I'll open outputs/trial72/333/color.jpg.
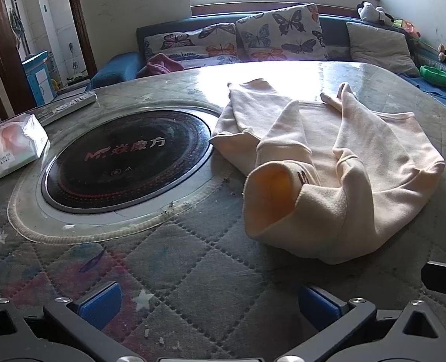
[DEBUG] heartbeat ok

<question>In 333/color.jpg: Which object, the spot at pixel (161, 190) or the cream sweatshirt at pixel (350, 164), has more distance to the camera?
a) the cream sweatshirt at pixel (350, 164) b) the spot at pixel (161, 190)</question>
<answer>b)</answer>
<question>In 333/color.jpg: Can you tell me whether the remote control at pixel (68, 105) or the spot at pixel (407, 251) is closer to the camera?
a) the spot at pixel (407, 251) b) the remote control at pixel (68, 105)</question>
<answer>a)</answer>
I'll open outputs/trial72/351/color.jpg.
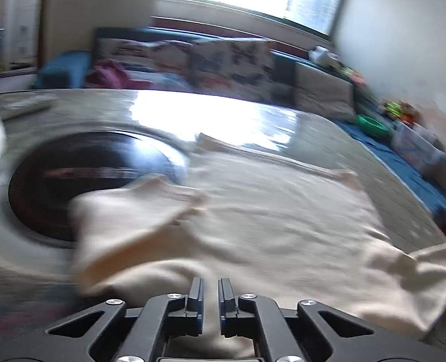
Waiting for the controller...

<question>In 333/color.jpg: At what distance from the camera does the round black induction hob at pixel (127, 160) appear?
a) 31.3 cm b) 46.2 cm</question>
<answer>a)</answer>
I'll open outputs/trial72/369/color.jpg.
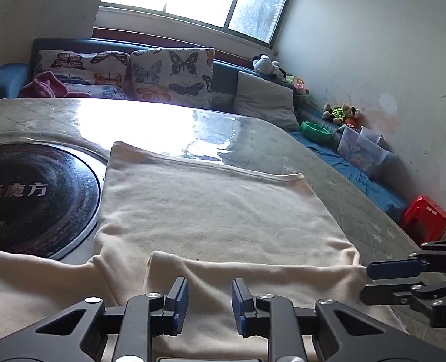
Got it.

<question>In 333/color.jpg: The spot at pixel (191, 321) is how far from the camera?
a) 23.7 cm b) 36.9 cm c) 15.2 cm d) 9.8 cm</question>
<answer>c)</answer>
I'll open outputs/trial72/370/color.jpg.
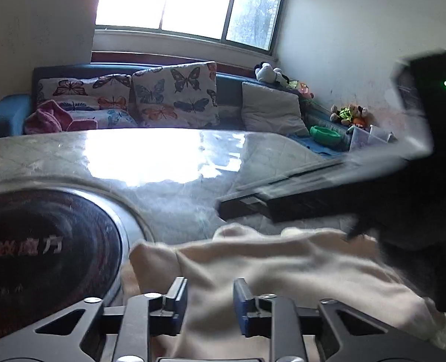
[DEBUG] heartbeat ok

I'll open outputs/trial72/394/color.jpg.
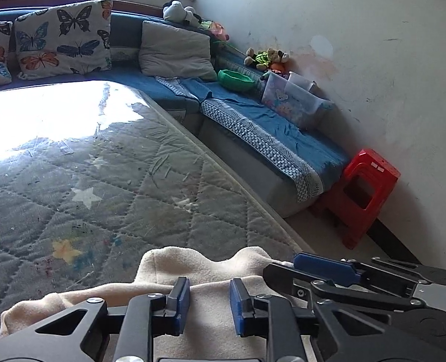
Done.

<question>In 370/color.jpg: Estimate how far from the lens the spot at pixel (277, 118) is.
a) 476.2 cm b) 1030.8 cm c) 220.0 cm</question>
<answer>c)</answer>
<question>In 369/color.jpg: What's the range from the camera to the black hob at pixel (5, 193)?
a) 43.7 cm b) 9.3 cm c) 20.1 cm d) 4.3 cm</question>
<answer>c)</answer>
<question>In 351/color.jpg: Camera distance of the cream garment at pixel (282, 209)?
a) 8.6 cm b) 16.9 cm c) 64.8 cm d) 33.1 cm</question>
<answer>d)</answer>
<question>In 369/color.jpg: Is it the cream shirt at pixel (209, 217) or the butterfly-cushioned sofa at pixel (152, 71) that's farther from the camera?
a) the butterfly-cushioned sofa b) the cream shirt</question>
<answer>a)</answer>
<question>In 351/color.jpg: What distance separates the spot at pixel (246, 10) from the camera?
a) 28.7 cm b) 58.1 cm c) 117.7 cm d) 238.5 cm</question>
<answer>d)</answer>
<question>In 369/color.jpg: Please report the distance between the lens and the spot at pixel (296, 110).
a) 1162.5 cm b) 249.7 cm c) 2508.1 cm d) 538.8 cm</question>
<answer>b)</answer>
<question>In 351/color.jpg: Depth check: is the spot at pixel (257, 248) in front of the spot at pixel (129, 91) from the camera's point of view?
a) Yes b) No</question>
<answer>a)</answer>
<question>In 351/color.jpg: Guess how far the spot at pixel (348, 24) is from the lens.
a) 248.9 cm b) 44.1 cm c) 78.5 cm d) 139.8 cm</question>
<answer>a)</answer>
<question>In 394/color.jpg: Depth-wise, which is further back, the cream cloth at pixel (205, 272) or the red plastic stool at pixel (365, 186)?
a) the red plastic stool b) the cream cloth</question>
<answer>a)</answer>
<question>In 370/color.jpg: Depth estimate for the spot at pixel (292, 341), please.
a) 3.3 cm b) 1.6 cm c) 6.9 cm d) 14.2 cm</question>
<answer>c)</answer>
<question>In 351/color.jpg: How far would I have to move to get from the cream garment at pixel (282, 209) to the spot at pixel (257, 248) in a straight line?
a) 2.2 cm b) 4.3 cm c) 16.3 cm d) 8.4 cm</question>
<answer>d)</answer>
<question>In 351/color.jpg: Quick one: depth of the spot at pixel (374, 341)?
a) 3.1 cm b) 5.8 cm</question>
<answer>b)</answer>
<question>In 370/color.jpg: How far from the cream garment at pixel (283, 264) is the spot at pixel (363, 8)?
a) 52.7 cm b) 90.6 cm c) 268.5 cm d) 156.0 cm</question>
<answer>c)</answer>
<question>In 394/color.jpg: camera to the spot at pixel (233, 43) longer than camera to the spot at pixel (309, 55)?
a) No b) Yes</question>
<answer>b)</answer>
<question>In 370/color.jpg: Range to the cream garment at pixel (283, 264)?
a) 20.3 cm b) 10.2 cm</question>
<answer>a)</answer>
